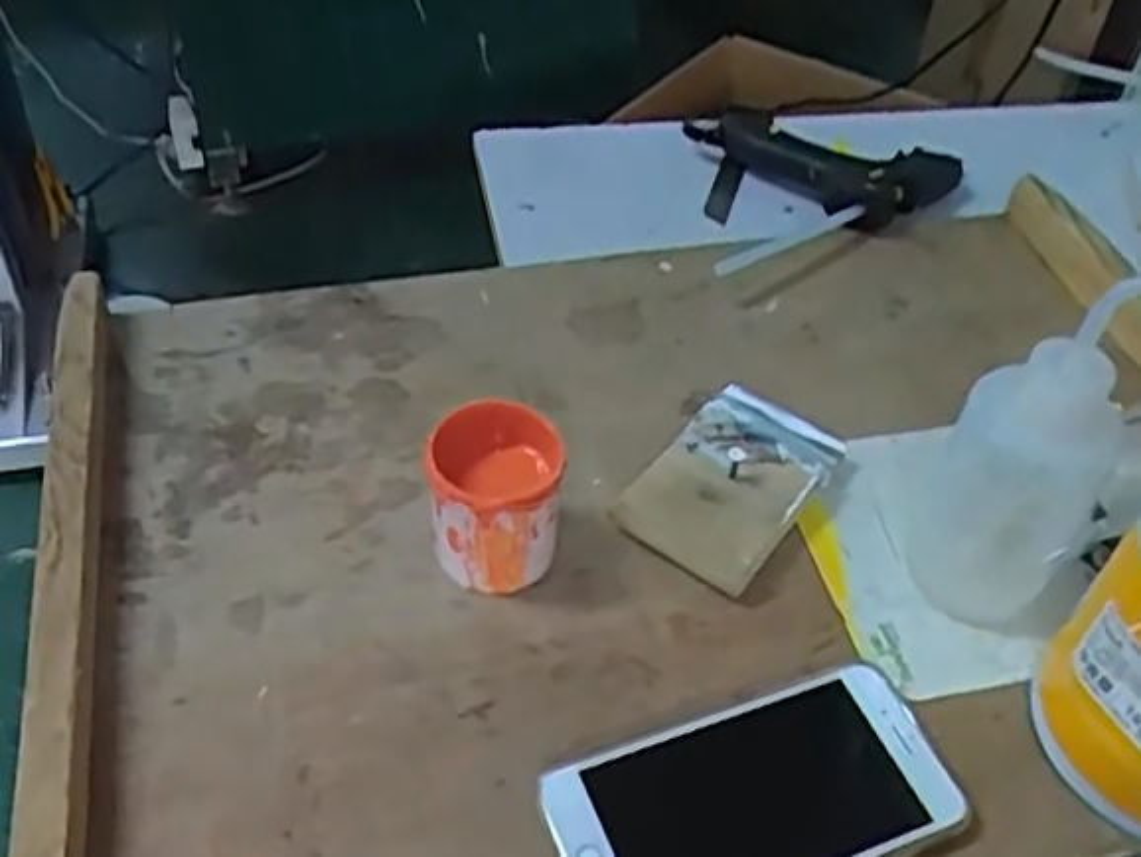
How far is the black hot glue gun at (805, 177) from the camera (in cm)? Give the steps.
Opposite edges: (719, 166), (962, 177)
Actual span ≈ 16.4 cm
Apparent span = √((962 − 719)² + (177 − 166)²) = 243 px
Focal length ≈ 1110 px
Depth = focal length × actual span ÷ apparent span = 1110 × 16.4 ÷ 243 = 74.9 cm
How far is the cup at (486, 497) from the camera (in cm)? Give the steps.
Opposite edges: (494, 398), (494, 594)
Actual span ≈ 8.7 cm
Apparent span = 594 − 398 = 196 px
Depth = focal length × actual span ÷ apparent span = 1110 × 8.7 ÷ 196 = 49.3 cm
